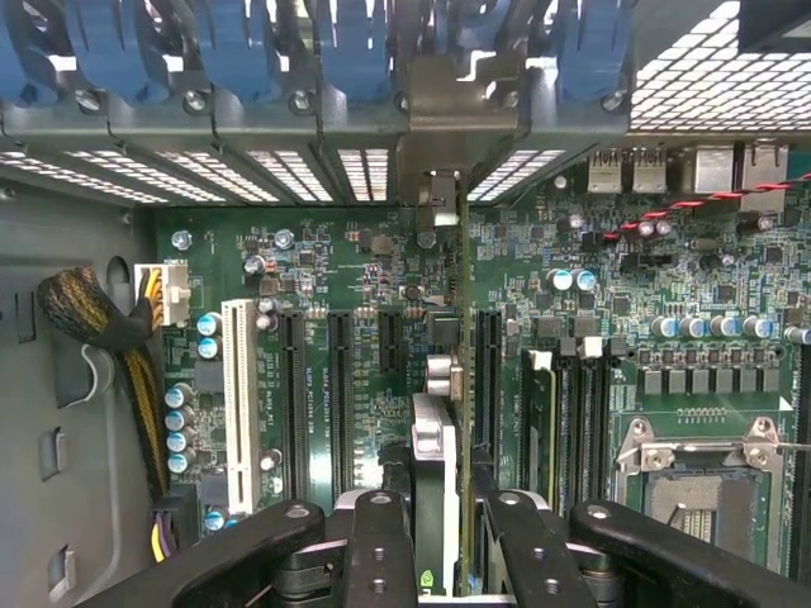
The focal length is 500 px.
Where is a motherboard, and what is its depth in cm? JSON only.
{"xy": [635, 370], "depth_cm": 21.3}
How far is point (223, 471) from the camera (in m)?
0.208
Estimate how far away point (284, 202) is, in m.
0.193
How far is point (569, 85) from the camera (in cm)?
9.0
